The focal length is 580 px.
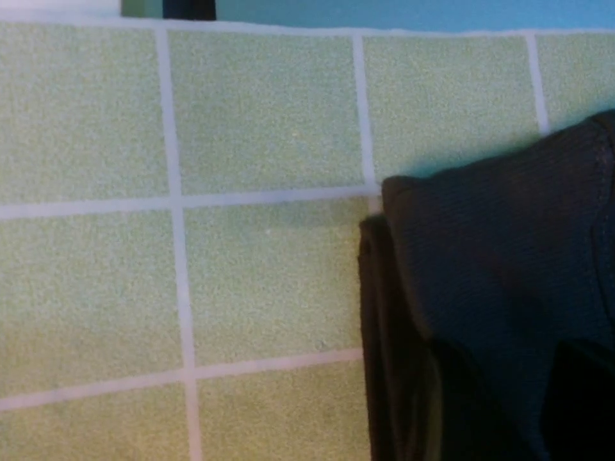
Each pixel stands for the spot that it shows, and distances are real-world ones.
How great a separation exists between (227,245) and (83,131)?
0.133ft

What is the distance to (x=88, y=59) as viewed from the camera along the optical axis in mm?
128

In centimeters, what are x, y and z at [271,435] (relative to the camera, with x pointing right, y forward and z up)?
(-0.8, 12.5, -4.5)

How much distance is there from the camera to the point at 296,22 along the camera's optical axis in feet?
0.481

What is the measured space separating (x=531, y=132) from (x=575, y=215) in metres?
0.024

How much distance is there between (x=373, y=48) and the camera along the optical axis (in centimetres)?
14.0

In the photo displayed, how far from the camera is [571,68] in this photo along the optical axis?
0.153 metres

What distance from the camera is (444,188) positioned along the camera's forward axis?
13.8cm

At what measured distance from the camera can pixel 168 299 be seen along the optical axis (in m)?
0.127

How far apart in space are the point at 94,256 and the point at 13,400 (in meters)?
0.034

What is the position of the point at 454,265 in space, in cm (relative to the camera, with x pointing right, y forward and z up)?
(3.5, 13.8, -0.8)

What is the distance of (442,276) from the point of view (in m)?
0.137

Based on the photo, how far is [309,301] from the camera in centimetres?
12.9

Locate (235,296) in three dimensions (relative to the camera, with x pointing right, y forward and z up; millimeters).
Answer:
(-16, 125, -14)

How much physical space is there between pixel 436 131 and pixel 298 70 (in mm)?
37

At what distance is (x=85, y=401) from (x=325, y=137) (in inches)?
3.10

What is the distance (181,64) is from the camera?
133 mm

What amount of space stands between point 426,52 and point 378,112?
21mm
